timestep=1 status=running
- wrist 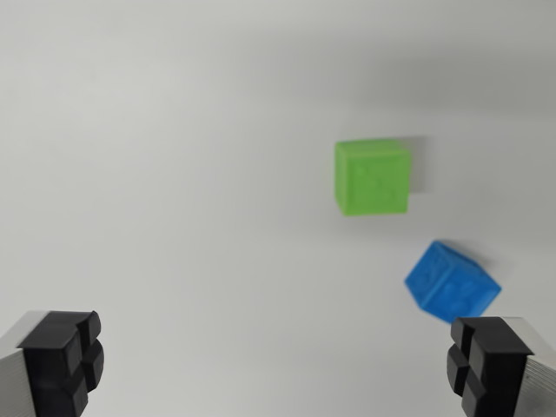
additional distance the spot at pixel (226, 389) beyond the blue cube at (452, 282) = 9.3 cm
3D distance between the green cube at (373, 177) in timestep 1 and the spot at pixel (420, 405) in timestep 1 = 30.1 cm
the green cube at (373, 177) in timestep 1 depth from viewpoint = 37.0 cm
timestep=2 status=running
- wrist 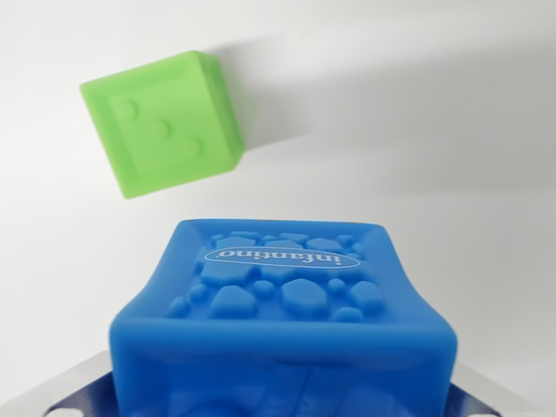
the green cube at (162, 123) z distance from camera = 20.0 cm
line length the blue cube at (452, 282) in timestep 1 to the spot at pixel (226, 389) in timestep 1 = 27.3 cm
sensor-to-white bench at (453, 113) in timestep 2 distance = 24.8 cm
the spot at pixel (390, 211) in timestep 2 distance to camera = 26.5 cm
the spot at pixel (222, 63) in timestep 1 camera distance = 38.7 cm
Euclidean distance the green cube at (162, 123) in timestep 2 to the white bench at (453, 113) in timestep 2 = 15.8 cm
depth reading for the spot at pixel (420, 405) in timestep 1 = 51.1 cm
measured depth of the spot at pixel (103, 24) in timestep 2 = 23.7 cm
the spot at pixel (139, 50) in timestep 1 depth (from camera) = 38.3 cm
